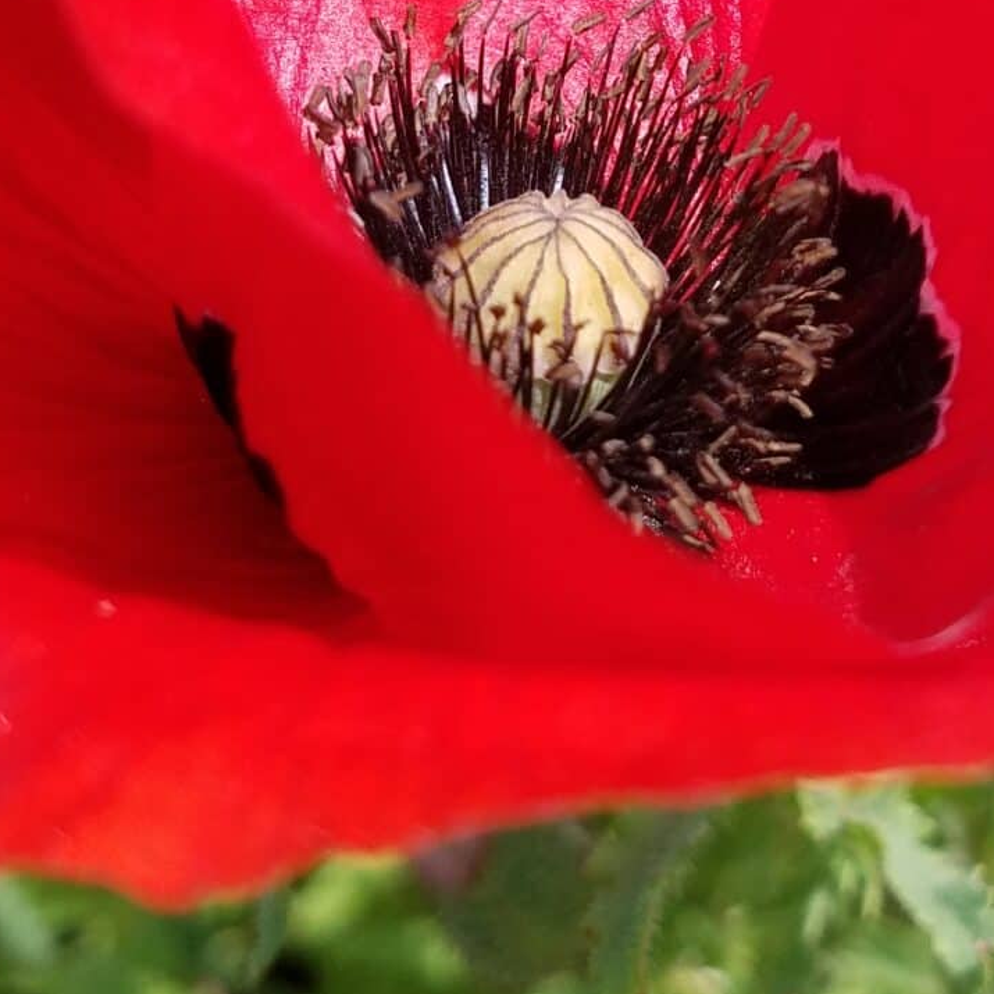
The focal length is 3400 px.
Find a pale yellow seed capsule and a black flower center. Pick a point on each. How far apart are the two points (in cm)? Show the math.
Pale yellow seed capsule: at (549, 298), depth ~ 14.2 cm
Black flower center: at (645, 262), depth ~ 14.5 cm
Difference in the image plane ~ 0.4 cm
Depth difference = 14.5 - 14.2 = 0.3 cm
Distance = sqrt(difference in the image plane**2 + depth difference**2) = sqrt(0.4**2 + 0.3**2) = 0.5 cm
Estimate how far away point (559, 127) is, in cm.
15.2
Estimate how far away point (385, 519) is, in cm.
11.8
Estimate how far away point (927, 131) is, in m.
0.145
